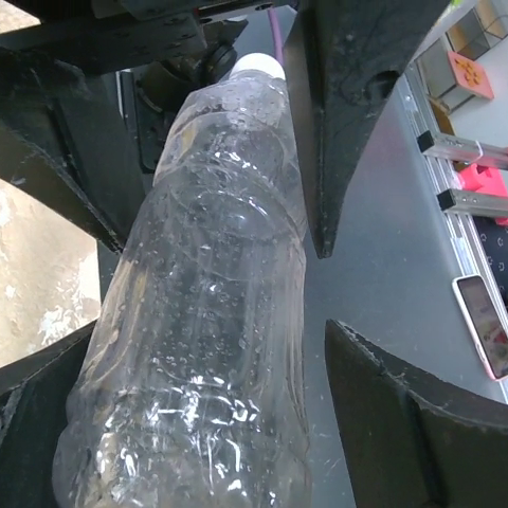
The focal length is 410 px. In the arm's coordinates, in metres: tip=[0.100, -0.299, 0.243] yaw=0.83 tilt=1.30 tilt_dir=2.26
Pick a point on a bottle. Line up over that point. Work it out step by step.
Bottle: pixel (204, 319)
Spot straight below the gripper: (220, 325)
Error right in the image: about -0.023 m
Error up in the image: about -0.012 m
Image right, in the arm's axes = (cos(yaw), sin(yaw)) = (cos(0.83), sin(0.83)) = (0.675, 0.738)
Image up, in the arm's axes = (-sin(yaw), cos(yaw)) = (-0.738, 0.675)
Move = error right * image right + error up * image up = -0.023 * (0.675, 0.738) + (-0.012) * (-0.738, 0.675) = (-0.007, -0.025) m
New position = tip + move = (0.100, -0.299) + (-0.007, -0.025) = (0.093, -0.324) m
Length of the move = sqrt((-0.007)^2 + (-0.025)^2) = 0.026 m
Lined up before the move (within 0.02 m)? 0.026 >= 0.02, so no
